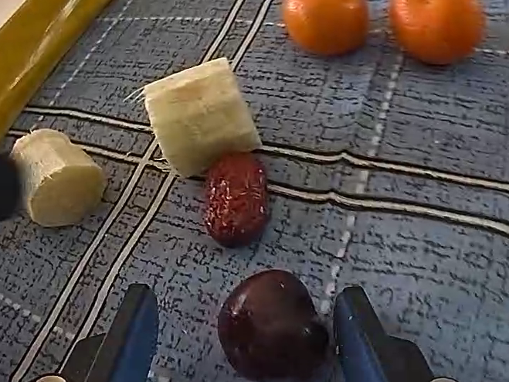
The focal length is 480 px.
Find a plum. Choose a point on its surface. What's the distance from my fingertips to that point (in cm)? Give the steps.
Where the fingertips would meet: pixel (246, 303), depth ≈ 12.9 cm
Plum: pixel (272, 325), depth ≈ 11.3 cm
Forward = object depth - fingertip depth = 11.3 - 12.9 = -1.6 cm
Right of the fingertips ≈ 0.6 cm
Down from the fingertips ≈ 0.1 cm
Total distance = √(forward² + right² + down²) = √((-1.6)² + 0.6² + 0.1²) = 1.7 cm
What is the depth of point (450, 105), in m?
0.159
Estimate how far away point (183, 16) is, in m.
0.232
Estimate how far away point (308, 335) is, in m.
0.113
